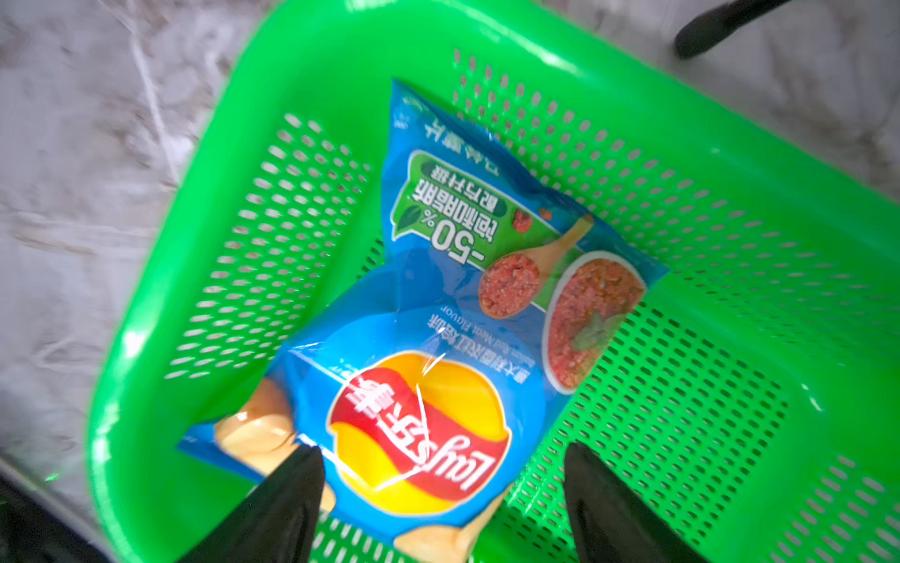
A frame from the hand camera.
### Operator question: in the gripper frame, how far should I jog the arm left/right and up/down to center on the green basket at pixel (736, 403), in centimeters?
To center the green basket at pixel (736, 403) on the tool axis, the gripper moves 18.0 cm to the right and 6.2 cm down.

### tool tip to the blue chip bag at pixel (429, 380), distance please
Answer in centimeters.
About 3.6 cm from the blue chip bag at pixel (429, 380).

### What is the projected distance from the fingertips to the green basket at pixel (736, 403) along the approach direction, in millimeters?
That'd be 81 mm.

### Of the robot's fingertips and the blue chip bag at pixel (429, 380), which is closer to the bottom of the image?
The robot's fingertips are nearer the bottom of the image than the blue chip bag at pixel (429, 380).

